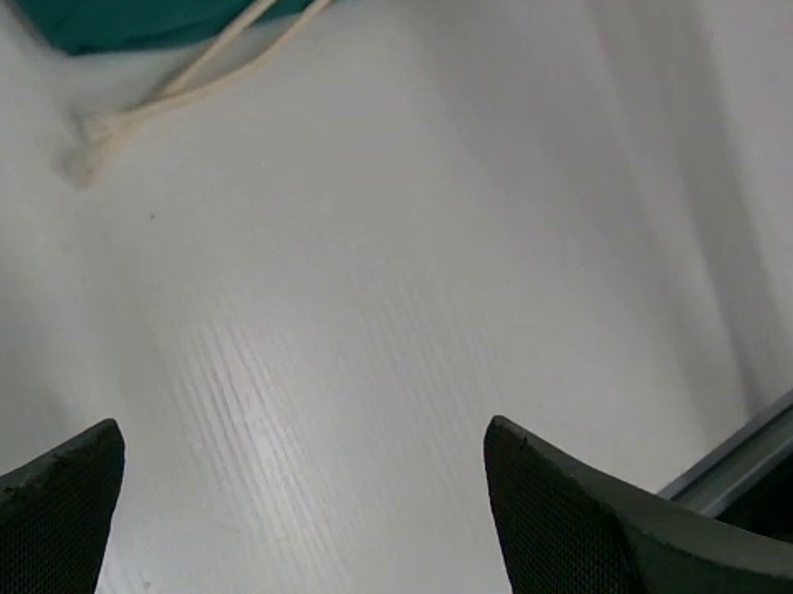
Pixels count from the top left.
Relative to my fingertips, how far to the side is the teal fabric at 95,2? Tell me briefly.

75 mm left, more or less.

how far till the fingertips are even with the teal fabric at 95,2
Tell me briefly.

Close to 178 mm.

